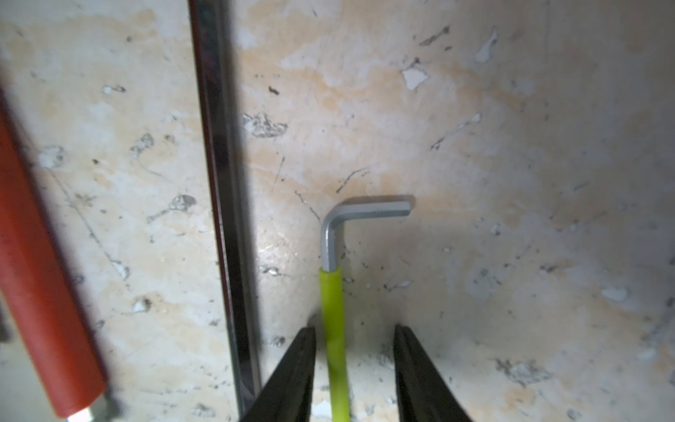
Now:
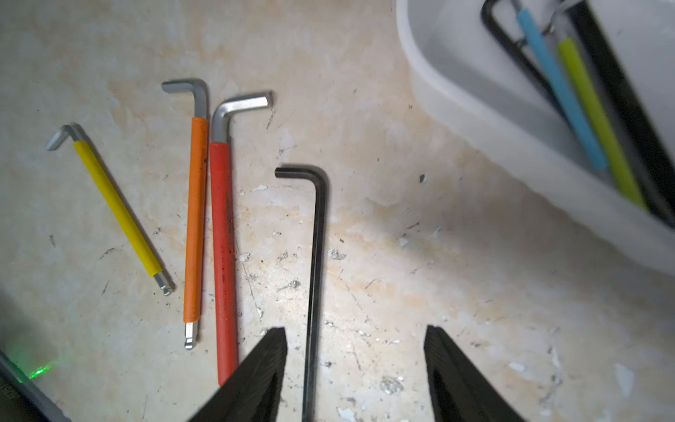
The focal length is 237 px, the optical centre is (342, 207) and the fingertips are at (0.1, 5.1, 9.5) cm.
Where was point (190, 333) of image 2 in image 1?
out of view
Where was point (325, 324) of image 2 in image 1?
[262, 273]
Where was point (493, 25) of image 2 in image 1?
out of view
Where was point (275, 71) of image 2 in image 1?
out of view
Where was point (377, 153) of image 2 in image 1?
out of view
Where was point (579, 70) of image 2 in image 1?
out of view
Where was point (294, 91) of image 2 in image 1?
out of view
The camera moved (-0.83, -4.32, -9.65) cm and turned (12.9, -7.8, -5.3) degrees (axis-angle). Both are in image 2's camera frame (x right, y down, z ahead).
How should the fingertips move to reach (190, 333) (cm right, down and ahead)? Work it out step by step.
Match in image 1: out of view, so can't triangulate
Depth by eye ~ 19.1 cm
Right of the camera ~ -12.3 cm
Down from the camera ~ 9.5 cm
From the fingertips = (right, down, depth) - fingertips = (-12.3, 9.5, 19.1) - (0.1, 5.1, 9.5) = (-12.4, 4.4, 9.6) cm
Is that point where the fingertips would close? no
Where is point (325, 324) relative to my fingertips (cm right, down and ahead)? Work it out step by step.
Match in image 1: (262, 273)
Lens distortion: small
Corrected for the turn = (262, 273) rotated by (-12.9, 7.8, 5.3) degrees = (283, 324)
Parallax in x = 283 - 325 = -42 px
Pixels from centre = 283 - 342 = -59 px
Depth = (focal length * move right - pixels from centre * move ahead) / parallax = (237 * (-0.83) - (-59) * (-9.65)) / (-42) = (-196.71 - 569.35) / (-42) = -766.06 / (-42) = 18.2 cm
Right of the camera ~ -1.3 cm
Down from the camera ~ 8.4 cm
From the fingertips = (right, down, depth) - fingertips = (-1.3, 8.4, 18.2) - (0.1, 5.1, 9.5) = (-1.4, 3.3, 8.7) cm
Is that point where the fingertips would close? no
